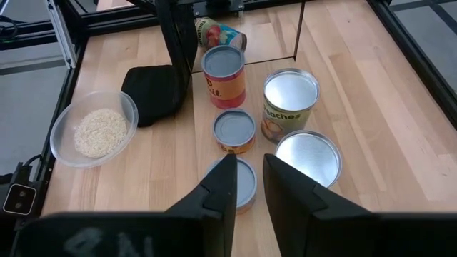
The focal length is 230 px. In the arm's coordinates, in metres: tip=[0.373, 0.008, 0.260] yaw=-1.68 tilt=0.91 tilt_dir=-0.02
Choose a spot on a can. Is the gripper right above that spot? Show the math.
Can: pixel (290, 86)
Where the gripper would land: (254, 231)
Error right in the picture ~ 0.056 m
Error up in the picture ~ 0.158 m
Picture right, in the arm's axes = (cos(yaw), sin(yaw)) = (cos(-1.68), sin(-1.68)) = (-0.109, -0.994)
Picture up, in the arm's axes = (-sin(yaw), cos(yaw)) = (0.994, -0.109)
Move = error right * picture right + error up * picture up = 0.056 * (-0.109, -0.994) + 0.158 * (0.994, -0.109) = (0.151, -0.073) m
New position = tip + move = (0.373, 0.008) + (0.151, -0.073) = (0.524, -0.065) m
Distance to move = sqrt(0.151**2 + (-0.073)**2) = 0.168 m
Lined up (within 0.02 m)? 0.168 >= 0.02, so no
